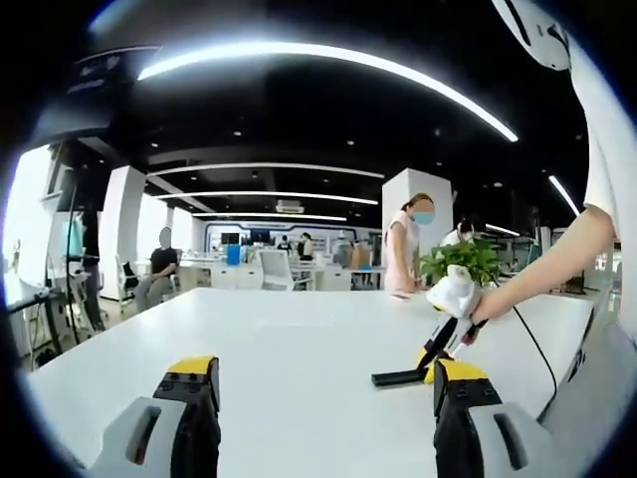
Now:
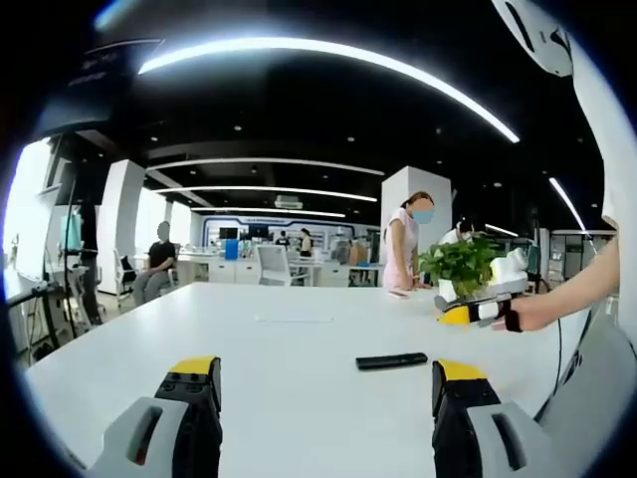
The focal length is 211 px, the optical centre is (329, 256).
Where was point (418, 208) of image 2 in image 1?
[419, 210]
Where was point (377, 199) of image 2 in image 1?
[378, 202]
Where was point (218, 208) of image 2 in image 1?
[219, 214]
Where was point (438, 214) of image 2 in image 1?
[439, 216]
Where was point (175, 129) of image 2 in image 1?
[175, 135]
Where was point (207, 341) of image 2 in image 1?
[209, 345]
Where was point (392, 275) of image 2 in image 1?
[394, 278]
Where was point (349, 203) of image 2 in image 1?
[351, 207]
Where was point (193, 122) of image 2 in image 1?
[193, 128]
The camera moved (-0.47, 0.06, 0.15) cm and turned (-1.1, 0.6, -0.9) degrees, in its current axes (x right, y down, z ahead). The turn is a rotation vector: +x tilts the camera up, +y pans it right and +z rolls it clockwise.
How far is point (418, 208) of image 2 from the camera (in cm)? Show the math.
Same point in image 1: (419, 210)
Lens distortion: too large to triangulate
Depth ≈ 138.1 cm
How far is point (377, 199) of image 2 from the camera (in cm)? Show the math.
Same point in image 1: (378, 202)
Lens distortion: small
Corrected for the turn = (378, 202) rotated by (1.1, -0.6, 0.9) degrees = (377, 199)
Shift in x = 377 - 377 = 0 px, too small to triangulate
Depth ≈ 507.0 cm
